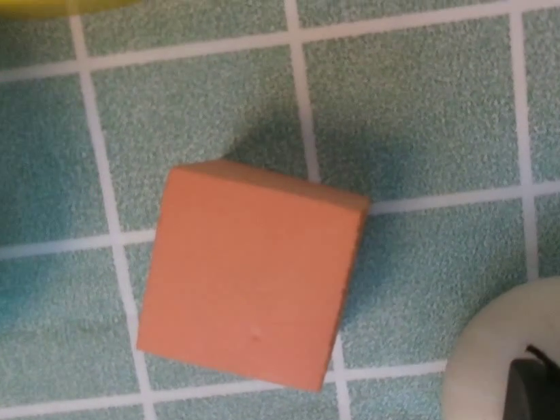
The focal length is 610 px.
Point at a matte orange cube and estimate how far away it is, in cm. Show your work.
Pixel: (258, 229)
Opposite edges: (154, 248), (345, 296)
Size in pixels = √((345 − 154)² + (296 − 248)²) = 197 px
Physical size ≈ 3.5 cm
Depth = focal length × physical size / size in pixels = 610 × 3.5 / 197 = 10.8 cm
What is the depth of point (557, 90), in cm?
13.7
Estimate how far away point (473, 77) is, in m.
0.137
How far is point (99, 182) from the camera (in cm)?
14.3
